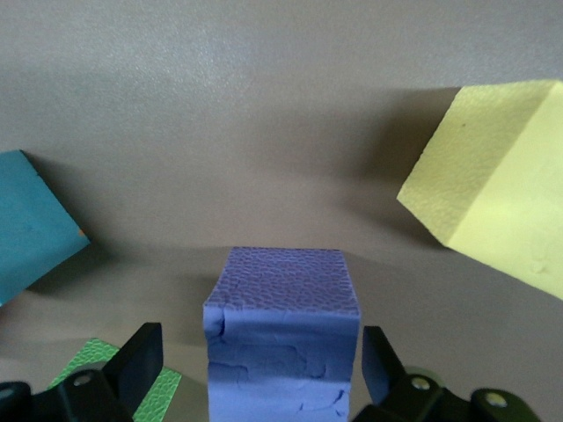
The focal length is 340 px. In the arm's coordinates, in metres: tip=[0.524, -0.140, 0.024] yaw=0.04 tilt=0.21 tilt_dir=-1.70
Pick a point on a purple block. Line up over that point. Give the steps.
Purple block: at (281, 338)
Where the gripper would land: (262, 343)
Error right in the image ~ 0.011 m
Error up in the image ~ 0.025 m
Image right, in the arm's axes = (cos(yaw), sin(yaw)) = (cos(0.04), sin(0.04)) = (0.999, 0.040)
Image up, in the arm's axes = (-sin(yaw), cos(yaw)) = (-0.040, 0.999)
Move = error right * image right + error up * image up = 0.011 * (0.999, 0.040) + 0.025 * (-0.040, 0.999) = (0.010, 0.025) m
New position = tip + move = (0.524, -0.140) + (0.010, 0.025) = (0.534, -0.115) m
Distance to move = sqrt(0.010**2 + 0.025**2) = 0.027 m
Lined up before the move (within 0.02 m)? 0.027 >= 0.02, so no
